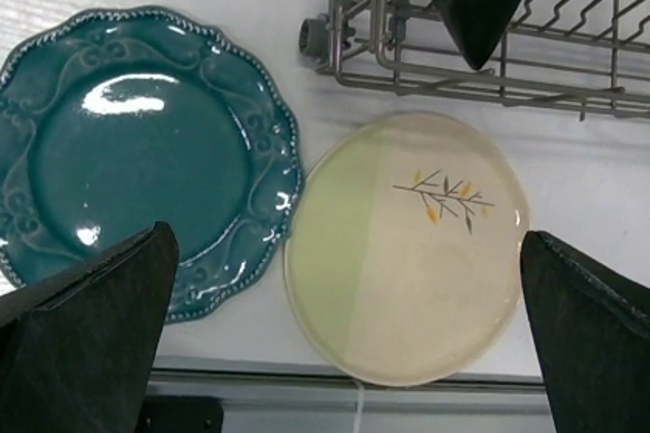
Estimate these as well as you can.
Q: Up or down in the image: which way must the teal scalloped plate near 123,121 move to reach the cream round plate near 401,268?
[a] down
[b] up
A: [a]
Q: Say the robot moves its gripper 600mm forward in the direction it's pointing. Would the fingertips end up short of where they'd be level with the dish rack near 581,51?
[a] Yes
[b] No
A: [b]
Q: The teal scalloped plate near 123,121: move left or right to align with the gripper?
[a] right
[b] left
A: [a]
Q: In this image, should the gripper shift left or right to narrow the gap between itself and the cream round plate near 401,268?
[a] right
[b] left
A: [a]
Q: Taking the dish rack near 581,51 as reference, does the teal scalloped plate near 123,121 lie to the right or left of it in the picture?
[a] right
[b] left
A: [b]
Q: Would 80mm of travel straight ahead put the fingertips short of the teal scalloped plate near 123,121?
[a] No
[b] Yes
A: [b]
